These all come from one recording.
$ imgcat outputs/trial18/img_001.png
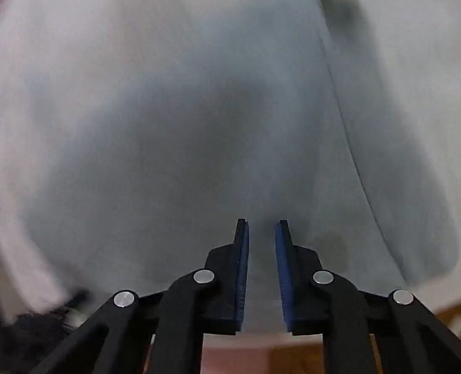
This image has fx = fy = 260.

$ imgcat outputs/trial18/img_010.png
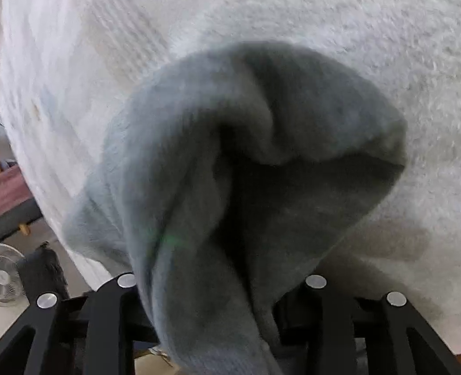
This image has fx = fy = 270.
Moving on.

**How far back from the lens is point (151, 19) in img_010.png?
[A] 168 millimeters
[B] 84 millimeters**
[A]

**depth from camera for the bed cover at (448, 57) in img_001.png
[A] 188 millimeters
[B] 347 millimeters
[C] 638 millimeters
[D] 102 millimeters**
[D]

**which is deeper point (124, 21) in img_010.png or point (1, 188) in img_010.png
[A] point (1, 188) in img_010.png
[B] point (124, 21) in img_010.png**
[A]

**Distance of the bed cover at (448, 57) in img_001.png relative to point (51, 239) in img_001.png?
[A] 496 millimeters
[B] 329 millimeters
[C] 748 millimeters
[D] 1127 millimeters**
[A]

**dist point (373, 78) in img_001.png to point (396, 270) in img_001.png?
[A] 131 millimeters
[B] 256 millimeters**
[A]

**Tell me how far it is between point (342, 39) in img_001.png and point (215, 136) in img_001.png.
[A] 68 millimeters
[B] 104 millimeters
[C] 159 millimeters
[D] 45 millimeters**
[B]

